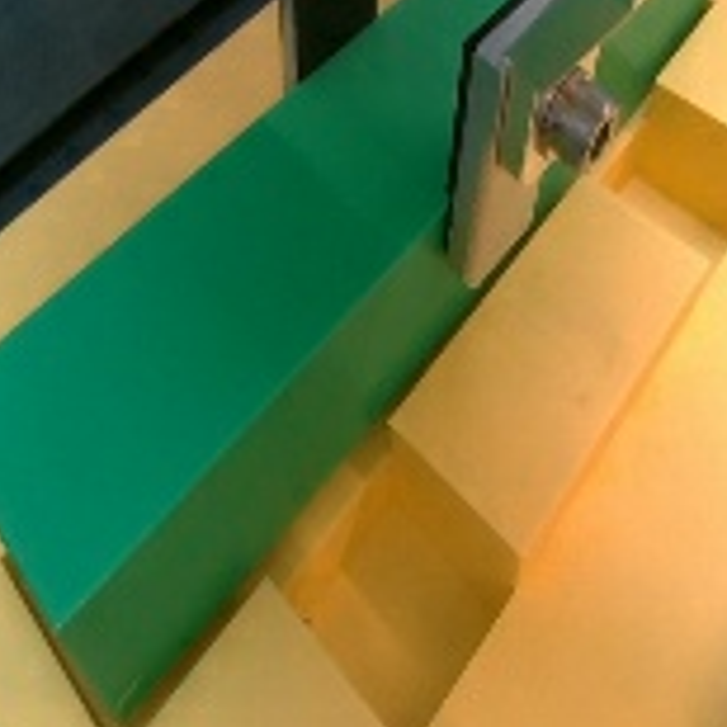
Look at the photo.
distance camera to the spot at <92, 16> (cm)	26.8
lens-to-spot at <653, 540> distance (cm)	14.5
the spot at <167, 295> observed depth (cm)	11.4
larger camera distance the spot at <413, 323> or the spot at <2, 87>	spot at <2, 87>
